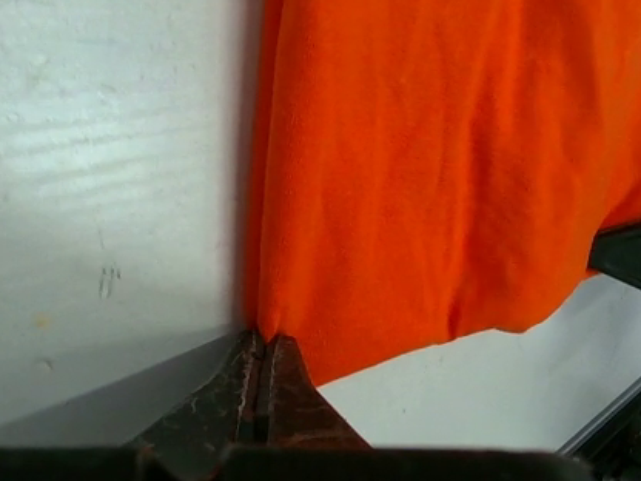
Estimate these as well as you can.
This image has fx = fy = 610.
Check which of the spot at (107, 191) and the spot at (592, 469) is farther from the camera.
Of the spot at (107, 191) and the spot at (592, 469), the one farther from the camera is the spot at (592, 469).
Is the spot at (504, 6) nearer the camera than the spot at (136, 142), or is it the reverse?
Checking the spot at (504, 6) against the spot at (136, 142), the one with less depth is the spot at (136, 142).
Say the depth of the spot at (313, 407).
In this image, the depth of the spot at (313, 407) is roughly 95mm.
